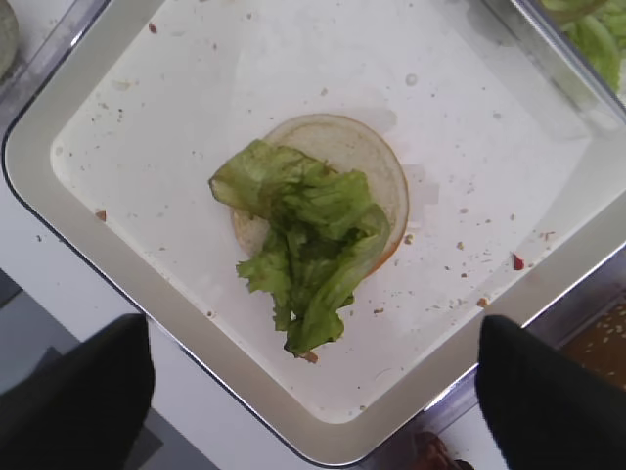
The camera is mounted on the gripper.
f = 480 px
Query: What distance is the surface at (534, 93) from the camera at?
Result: Estimated at 238 mm.
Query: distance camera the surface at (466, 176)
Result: Roughly 249 mm.
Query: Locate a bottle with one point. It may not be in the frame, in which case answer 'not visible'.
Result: not visible
